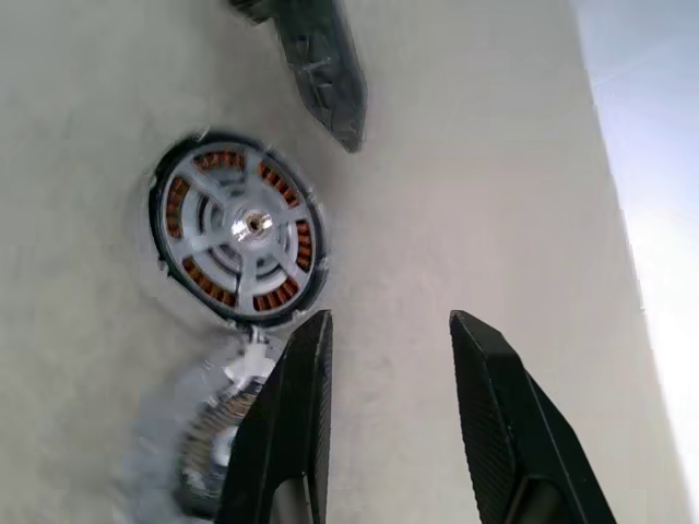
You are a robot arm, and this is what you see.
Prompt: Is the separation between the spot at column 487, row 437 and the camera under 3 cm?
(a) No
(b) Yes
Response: (a) No

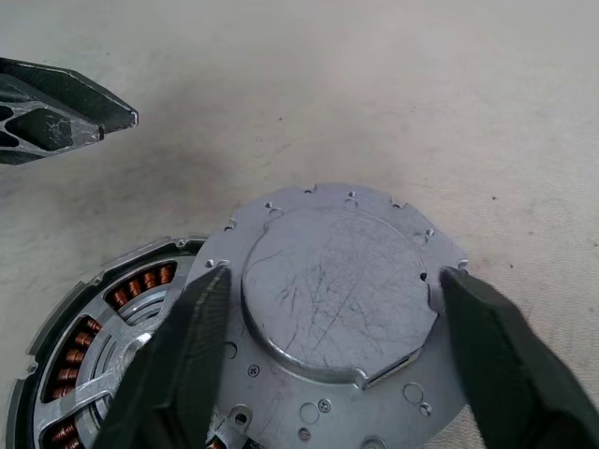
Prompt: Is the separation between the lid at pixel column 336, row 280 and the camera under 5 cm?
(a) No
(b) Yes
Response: (a) No

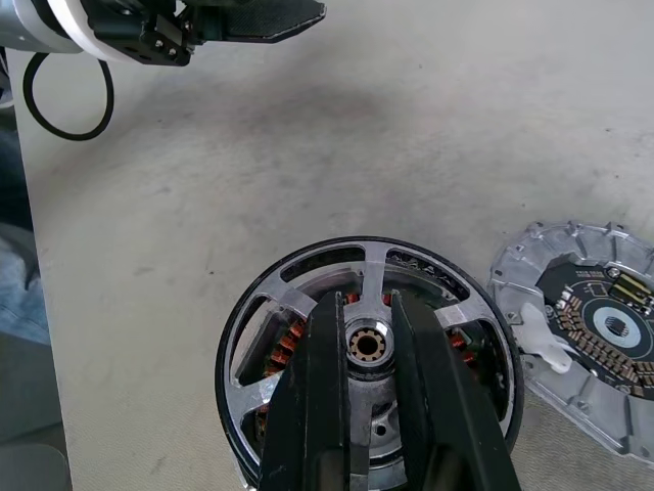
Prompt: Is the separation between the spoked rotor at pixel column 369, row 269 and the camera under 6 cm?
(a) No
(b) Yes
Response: (a) No

